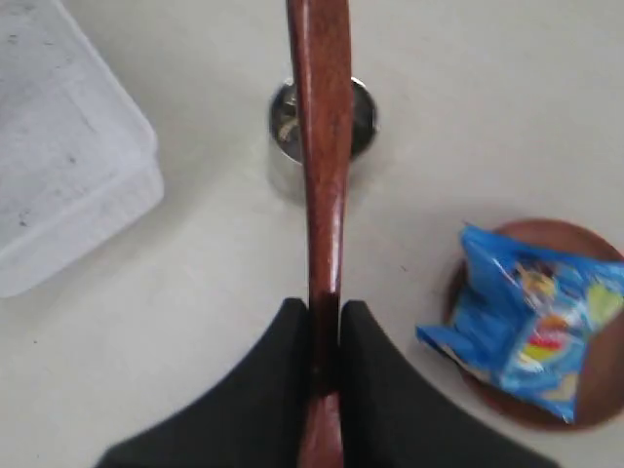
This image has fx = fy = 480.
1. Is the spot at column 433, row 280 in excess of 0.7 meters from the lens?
no
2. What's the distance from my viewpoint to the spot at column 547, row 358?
0.282 meters
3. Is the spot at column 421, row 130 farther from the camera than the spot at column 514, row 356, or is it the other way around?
the spot at column 421, row 130
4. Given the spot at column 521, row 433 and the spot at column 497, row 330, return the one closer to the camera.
the spot at column 497, row 330
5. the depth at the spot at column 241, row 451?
0.056 meters
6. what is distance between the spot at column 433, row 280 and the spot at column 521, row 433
0.115 meters
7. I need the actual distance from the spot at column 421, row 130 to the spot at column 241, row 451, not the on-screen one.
0.351 meters
